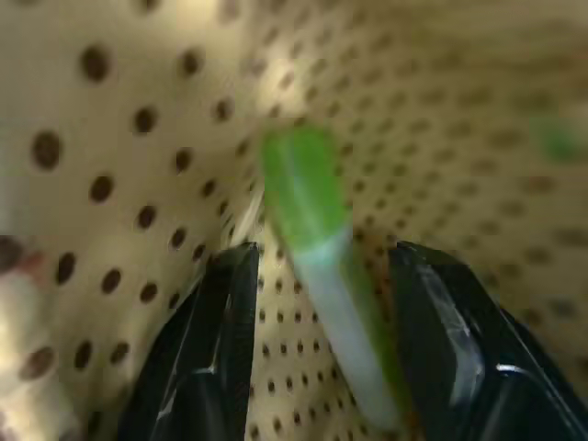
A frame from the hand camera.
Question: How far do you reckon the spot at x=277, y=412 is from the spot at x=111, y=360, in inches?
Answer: 2.6 inches

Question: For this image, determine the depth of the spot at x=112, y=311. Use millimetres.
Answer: 63 millimetres

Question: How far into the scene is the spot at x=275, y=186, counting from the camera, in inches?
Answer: 4.0 inches

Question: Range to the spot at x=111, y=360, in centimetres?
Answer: 6.3 centimetres

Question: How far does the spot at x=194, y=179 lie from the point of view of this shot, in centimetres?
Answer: 7.2 centimetres

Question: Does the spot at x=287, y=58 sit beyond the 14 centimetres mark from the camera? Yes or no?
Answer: no

